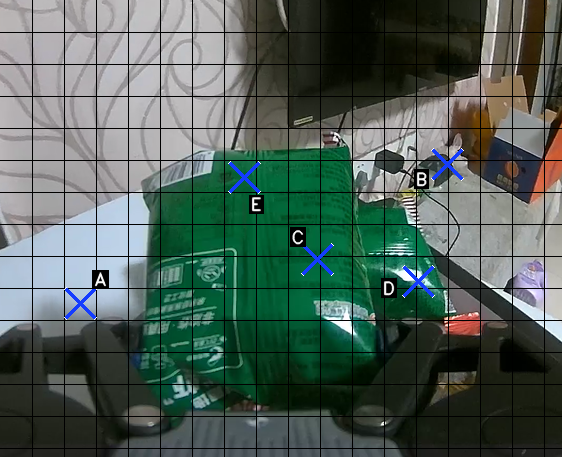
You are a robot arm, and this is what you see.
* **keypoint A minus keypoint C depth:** 16.7 centimetres
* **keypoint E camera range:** 13.0 centimetres
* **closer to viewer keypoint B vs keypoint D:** keypoint D
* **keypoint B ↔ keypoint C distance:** 128.6 centimetres
